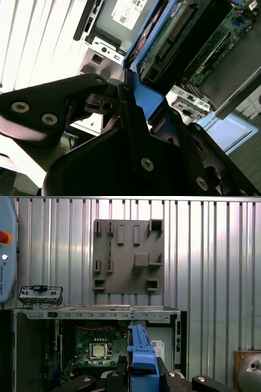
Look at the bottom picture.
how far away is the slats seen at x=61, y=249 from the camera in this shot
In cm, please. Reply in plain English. The slats seen at x=61, y=249 has a depth from the camera of 47.8 cm.
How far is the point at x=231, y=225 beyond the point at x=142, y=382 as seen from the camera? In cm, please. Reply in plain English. The front-to-back separation from the point at x=142, y=382 back to the point at x=231, y=225 is 37.3 cm.
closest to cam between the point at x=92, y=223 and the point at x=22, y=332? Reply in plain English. Measured from the camera, the closer of the point at x=92, y=223 and the point at x=22, y=332 is the point at x=22, y=332.
